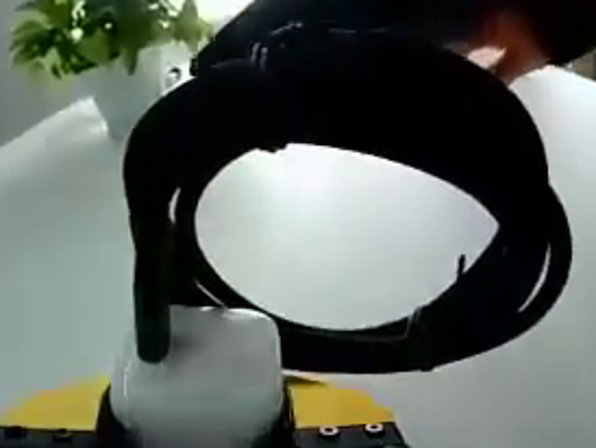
Q: In three-dimensional space, how far apart are the point at (377, 305) and the point at (305, 446)? A rough figure will do. Spell it out.
A: Fourteen centimetres
Q: Would you say the point at (573, 196) lies more than 16 centimetres from where the camera is? Yes or no?
A: Yes
Q: closer one? the point at (18, 416) / the point at (377, 305)
A: The point at (18, 416)
Q: Based on this photo, what's the distance between the point at (579, 159) and the point at (138, 444)? A rough figure will do. Spell it out.
A: Thirty-one centimetres
Q: What is the depth value of the point at (81, 418)? A rough figure will do. Spell it out.
A: Eight centimetres
